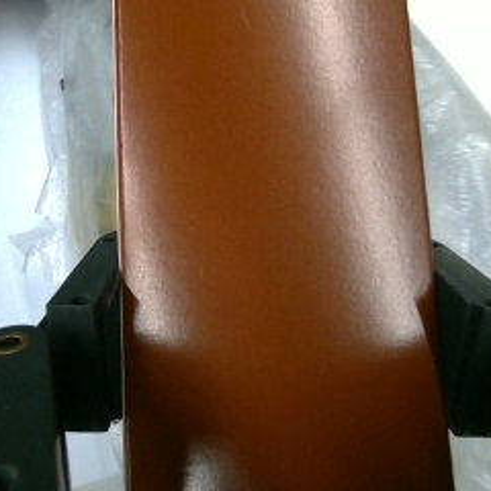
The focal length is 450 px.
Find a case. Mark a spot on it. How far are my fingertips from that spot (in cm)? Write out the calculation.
Where the fingertips would meet: at (261, 271), depth ≈ 11.2 cm
Case: at (269, 185), depth ≈ 8.3 cm
Forward = object depth - fingertip depth = 8.3 - 11.2 = -2.9 cm
Right of the fingertips ≈ -0.1 cm
Down from the fingertips ≈ -1.8 cm
Distance = √(forward² + right² + down²) = √((-2.9)² + (-0.1)² + (-1.8)²) = 3.4 cm
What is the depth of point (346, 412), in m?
0.079
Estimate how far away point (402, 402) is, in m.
0.079
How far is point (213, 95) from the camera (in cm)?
8.6
